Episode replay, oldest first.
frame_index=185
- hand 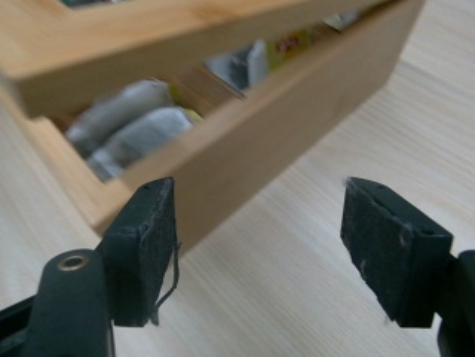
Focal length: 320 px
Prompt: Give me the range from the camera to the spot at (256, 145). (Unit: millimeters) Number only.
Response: 157

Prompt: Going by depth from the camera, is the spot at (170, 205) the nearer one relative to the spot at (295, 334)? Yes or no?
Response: yes

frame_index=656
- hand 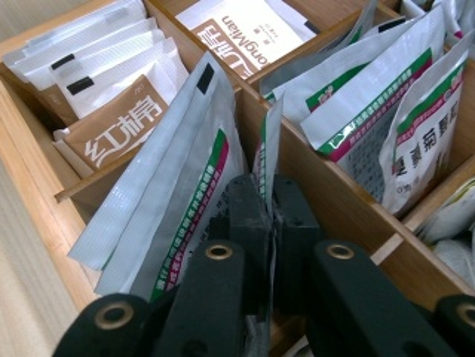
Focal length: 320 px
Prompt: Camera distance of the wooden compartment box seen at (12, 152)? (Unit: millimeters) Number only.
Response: 103

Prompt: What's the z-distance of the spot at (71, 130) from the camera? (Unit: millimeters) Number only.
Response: 133

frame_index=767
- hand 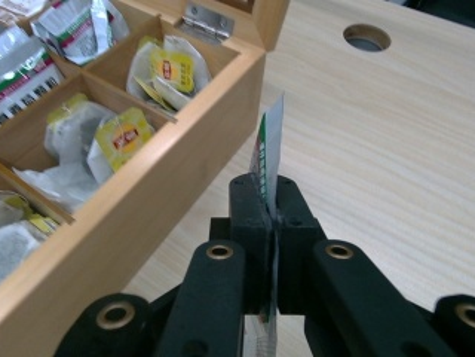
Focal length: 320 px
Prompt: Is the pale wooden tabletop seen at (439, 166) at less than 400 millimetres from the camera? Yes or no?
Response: yes

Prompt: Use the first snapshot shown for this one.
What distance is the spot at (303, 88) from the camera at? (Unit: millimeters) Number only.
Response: 156

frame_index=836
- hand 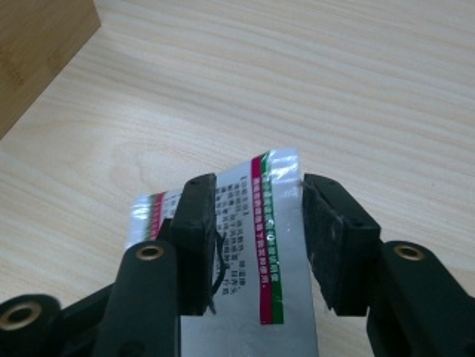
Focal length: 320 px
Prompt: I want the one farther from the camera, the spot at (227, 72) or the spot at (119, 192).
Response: spot at (227, 72)

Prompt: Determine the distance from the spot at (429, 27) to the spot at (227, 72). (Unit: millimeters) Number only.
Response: 150

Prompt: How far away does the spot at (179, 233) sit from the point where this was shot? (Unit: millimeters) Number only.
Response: 71

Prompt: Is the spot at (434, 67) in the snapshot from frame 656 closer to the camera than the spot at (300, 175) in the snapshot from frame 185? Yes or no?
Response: yes

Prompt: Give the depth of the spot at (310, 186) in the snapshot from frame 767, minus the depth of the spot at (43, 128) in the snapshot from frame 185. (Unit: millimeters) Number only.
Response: 107

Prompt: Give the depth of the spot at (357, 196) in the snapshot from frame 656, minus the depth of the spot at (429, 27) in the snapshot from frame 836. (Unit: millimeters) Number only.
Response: -135

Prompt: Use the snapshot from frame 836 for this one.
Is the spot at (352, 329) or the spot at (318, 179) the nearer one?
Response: spot at (318, 179)

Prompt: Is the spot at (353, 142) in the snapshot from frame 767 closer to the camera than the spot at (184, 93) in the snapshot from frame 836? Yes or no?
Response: no

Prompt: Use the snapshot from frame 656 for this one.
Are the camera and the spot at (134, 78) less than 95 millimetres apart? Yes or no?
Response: no

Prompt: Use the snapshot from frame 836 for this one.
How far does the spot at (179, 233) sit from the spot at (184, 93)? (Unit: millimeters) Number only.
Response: 134

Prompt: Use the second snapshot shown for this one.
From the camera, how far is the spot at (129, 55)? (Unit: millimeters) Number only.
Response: 137

